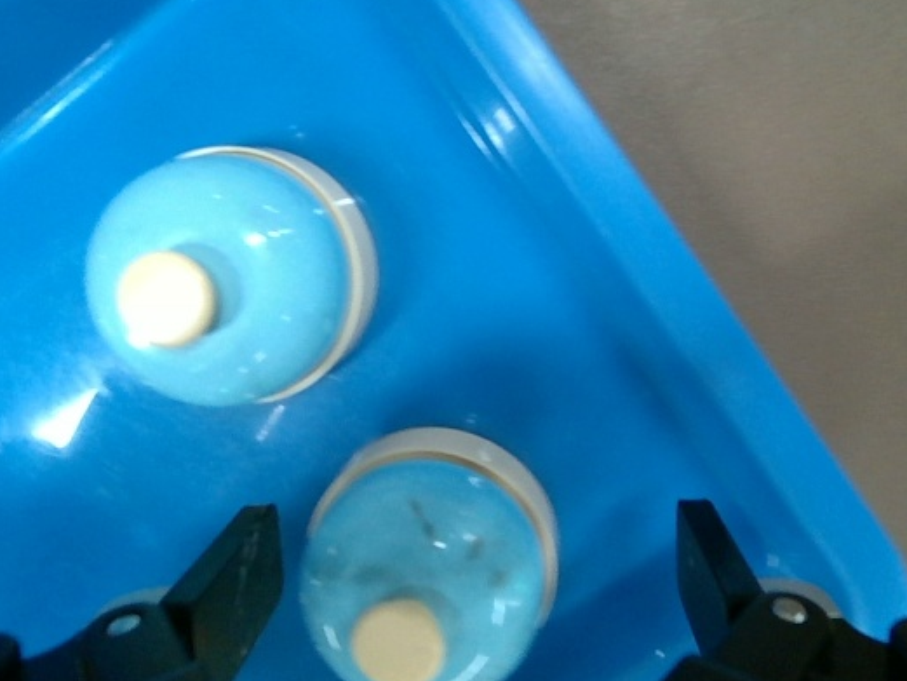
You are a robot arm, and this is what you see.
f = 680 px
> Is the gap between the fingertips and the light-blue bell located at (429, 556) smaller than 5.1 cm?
Yes
